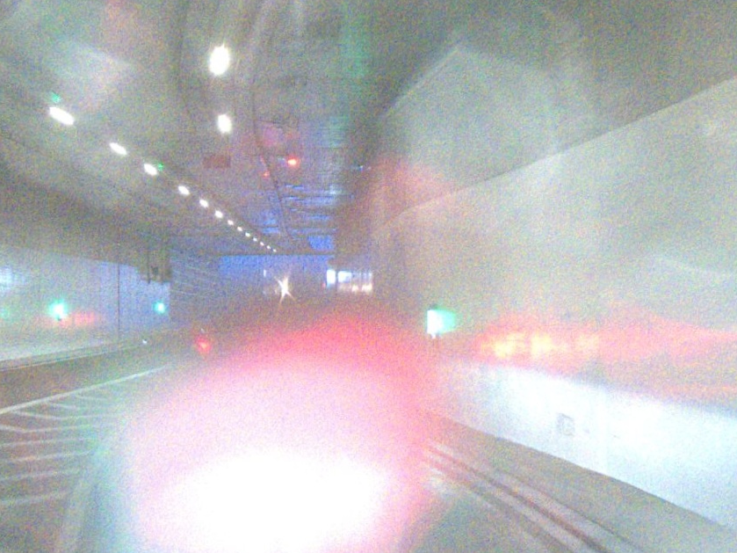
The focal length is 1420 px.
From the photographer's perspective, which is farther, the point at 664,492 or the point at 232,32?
the point at 232,32

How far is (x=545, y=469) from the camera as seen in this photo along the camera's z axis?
13.7 m

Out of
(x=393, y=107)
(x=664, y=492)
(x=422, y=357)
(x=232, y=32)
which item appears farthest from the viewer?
(x=393, y=107)

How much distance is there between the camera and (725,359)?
10.1 m

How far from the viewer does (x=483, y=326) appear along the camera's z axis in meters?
18.0

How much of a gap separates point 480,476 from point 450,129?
7.21 metres

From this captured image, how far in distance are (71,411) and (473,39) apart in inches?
332

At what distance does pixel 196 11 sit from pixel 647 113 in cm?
725

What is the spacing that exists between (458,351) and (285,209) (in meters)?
34.6

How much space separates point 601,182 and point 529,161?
2.58 m

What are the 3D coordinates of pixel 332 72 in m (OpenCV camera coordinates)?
(-0.56, -3.02, 22.23)

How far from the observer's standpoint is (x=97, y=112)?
26.8m

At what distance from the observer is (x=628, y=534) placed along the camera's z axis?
9876 mm

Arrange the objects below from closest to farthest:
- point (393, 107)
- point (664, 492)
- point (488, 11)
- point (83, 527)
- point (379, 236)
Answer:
point (83, 527) < point (664, 492) < point (488, 11) < point (393, 107) < point (379, 236)

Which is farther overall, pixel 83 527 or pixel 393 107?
pixel 393 107

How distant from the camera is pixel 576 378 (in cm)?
1409

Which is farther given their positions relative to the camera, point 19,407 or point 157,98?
point 157,98

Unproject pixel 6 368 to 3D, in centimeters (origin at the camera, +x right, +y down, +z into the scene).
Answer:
(-926, 225, 3656)

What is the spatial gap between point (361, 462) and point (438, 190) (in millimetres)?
7027

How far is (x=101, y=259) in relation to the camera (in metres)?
52.8

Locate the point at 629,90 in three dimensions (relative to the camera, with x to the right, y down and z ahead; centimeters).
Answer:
(229, -155, 1239)

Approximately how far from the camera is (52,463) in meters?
14.5

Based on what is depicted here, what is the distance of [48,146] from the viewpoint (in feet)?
105
